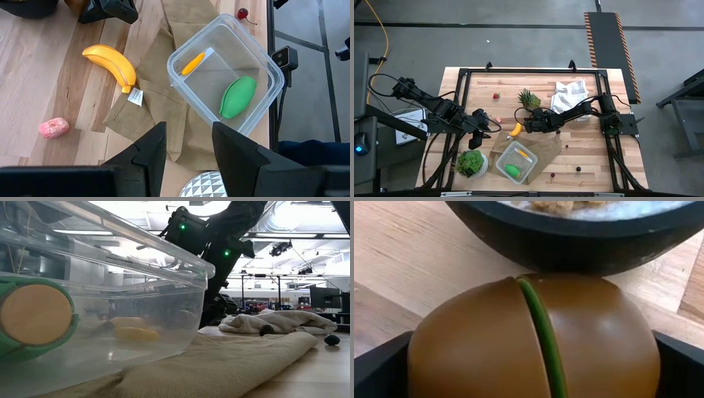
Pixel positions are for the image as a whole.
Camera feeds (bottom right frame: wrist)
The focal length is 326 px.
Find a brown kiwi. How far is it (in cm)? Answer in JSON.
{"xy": [538, 369], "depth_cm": 7.2}
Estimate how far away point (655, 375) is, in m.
0.082
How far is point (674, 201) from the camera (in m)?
0.068
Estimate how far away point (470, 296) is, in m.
0.086
